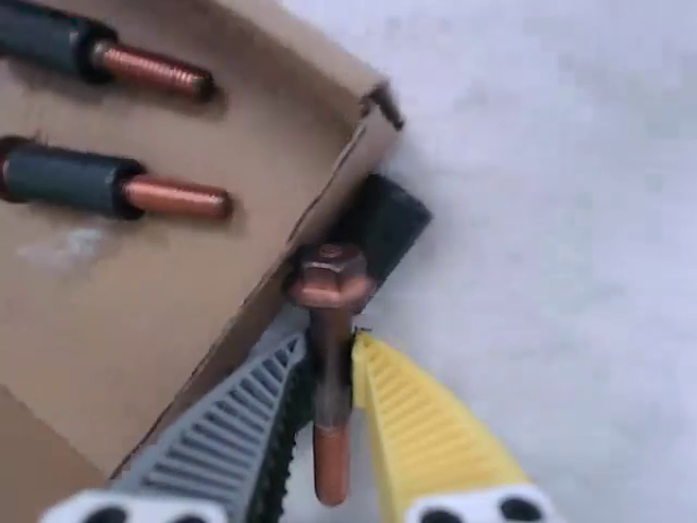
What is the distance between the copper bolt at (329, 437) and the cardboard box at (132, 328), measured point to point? 3.2 inches
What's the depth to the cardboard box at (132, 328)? About 6.6 inches from the camera.
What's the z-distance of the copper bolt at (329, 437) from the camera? 5.1 inches or so.
